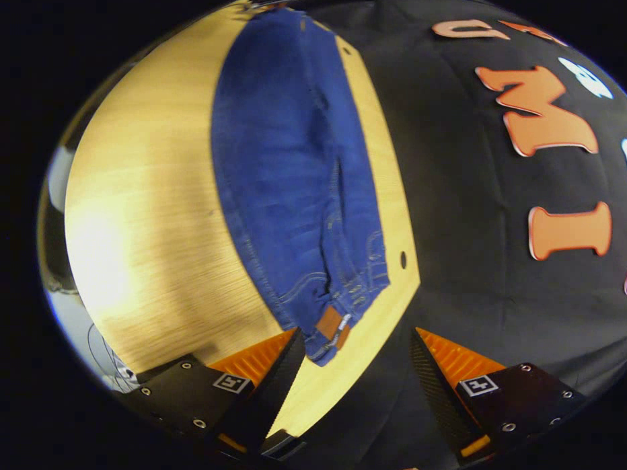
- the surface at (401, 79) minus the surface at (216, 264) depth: 26.7 cm
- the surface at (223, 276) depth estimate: 17.9 cm
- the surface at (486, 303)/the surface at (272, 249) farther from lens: The surface at (486, 303)
